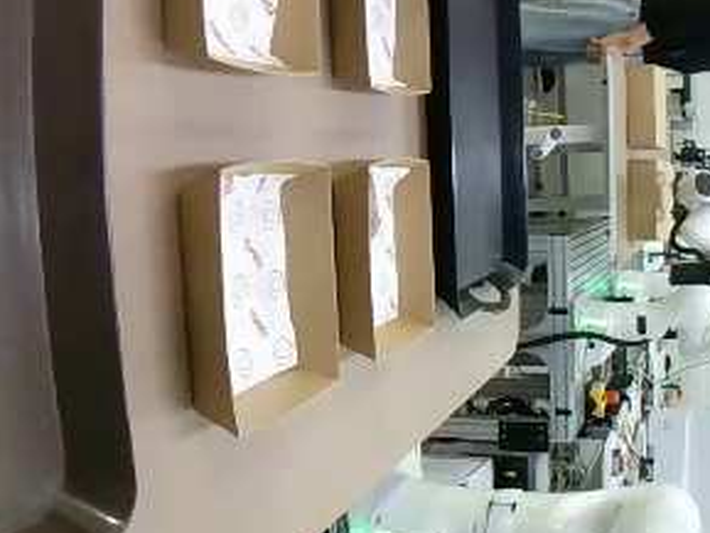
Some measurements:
Where along the depth axis is the point at (65, 453), counting from the camera, in millimetres? Approx. 382 millimeters.
The point at (347, 499) vs the point at (632, 394), which is nearer the lens? The point at (347, 499).
In this image, which is closer: the point at (600, 465) or the point at (330, 460)? The point at (330, 460).
Distance of the point at (477, 303) from the lens, in millimetres? Approx. 890 millimeters.
Report the depth value at the point at (77, 163). (in millimetres) Approx. 370 millimeters.
Give me the direct distance from the point at (65, 453) to the point at (77, 163). (in millimetres) Approx. 127 millimeters.
